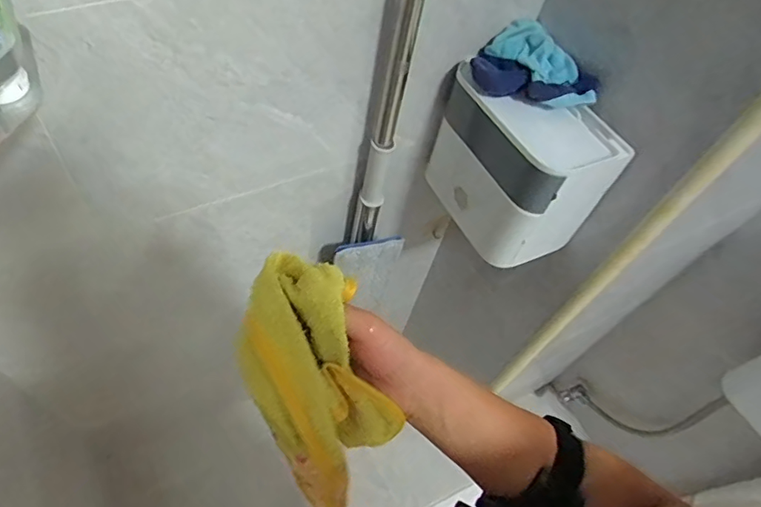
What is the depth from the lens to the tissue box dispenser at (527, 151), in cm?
69.0
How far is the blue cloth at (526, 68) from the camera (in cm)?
63.3
